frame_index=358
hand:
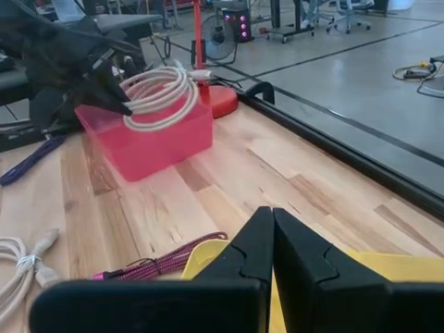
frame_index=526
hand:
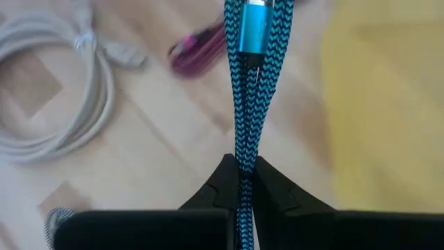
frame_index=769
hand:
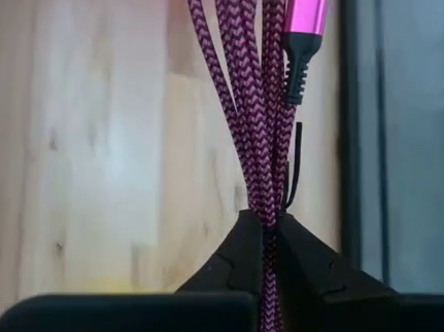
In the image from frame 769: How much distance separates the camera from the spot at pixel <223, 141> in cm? About 30.5 cm
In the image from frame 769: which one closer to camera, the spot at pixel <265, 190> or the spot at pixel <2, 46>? The spot at pixel <265, 190>
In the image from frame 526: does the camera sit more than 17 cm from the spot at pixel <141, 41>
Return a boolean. True
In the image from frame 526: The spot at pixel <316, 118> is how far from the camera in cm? About 19.2 cm
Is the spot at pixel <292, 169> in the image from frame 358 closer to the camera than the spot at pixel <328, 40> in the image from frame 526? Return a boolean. False
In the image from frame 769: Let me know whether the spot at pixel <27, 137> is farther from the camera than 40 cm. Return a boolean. False
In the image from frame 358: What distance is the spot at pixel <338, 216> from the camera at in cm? About 35.6 cm
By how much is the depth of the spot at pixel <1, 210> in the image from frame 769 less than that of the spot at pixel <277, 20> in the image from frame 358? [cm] 466.2 cm
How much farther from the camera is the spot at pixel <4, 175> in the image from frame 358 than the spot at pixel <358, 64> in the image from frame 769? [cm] 15.0 cm
